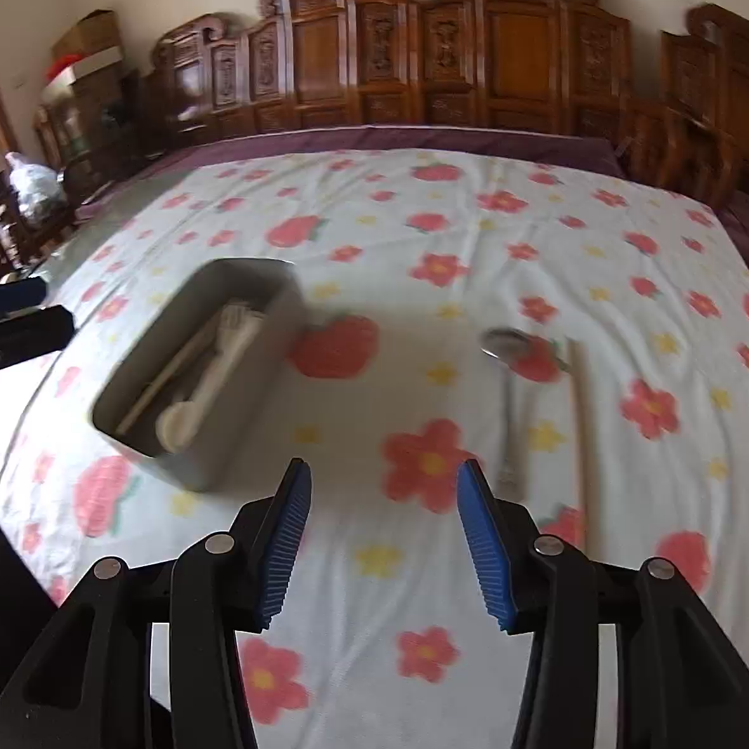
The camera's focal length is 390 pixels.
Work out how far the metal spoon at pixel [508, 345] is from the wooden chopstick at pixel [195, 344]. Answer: around 28.5 centimetres
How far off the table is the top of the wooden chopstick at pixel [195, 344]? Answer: around 2.4 centimetres
